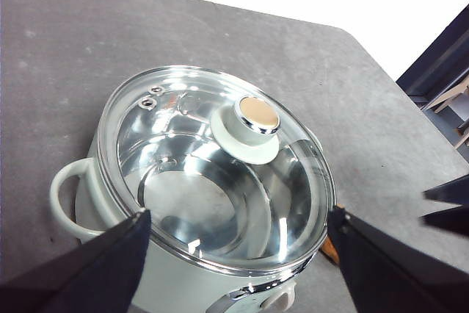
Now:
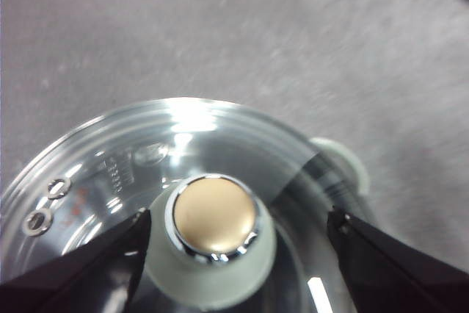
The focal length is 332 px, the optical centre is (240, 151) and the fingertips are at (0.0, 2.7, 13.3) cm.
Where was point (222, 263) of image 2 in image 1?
[260, 133]
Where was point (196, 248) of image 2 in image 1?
[250, 121]
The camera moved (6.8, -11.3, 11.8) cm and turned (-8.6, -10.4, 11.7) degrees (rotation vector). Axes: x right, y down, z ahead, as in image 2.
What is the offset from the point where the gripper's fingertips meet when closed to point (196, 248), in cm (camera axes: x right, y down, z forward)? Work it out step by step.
Match in image 1: (250, 121)
Lens distortion: small
With the camera's turn undone = (250, 121) rotated by (8.6, 10.4, -11.7) degrees = (300, 61)
Shift in y = 61 − 248 = -187 px
Pixels from centre = 61 − 151 = -90 px
Depth = (focal length × move down − pixels from centre × move ahead) ÷ shift = (332 × (-11.3) − (-90) × 11.8) ÷ (-187) = (-3751.6 − (-1062)) ÷ (-187) = -2689.6 ÷ (-187) = 14.4 cm
Right of the camera = (x − centre x) × depth ÷ focal length = (196 − 240) × 14.4 ÷ 332 = -1.9 cm
Down from the camera = (y − centre y) × depth ÷ focal length = (248 − 151) × 14.4 ÷ 332 = 4.2 cm
From the fingertips = (right, down, depth) − fingertips = (-1.9, 4.2, 14.4) − (0.0, 2.7, 13.3) = (-1.9, 1.5, 1.1) cm
Between the fingers? no
